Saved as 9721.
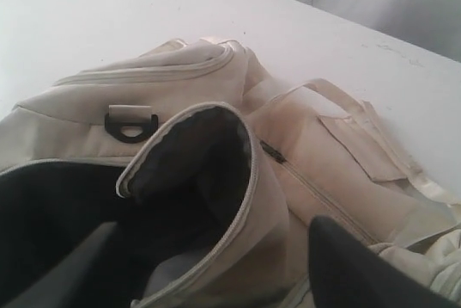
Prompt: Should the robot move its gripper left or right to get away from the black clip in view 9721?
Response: right

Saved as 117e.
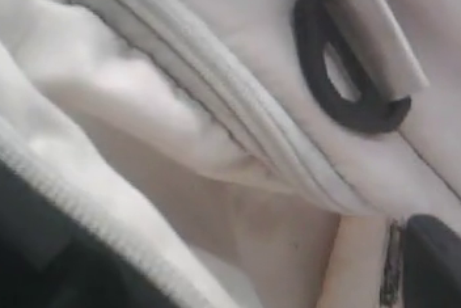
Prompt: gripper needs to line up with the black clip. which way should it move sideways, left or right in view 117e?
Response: right

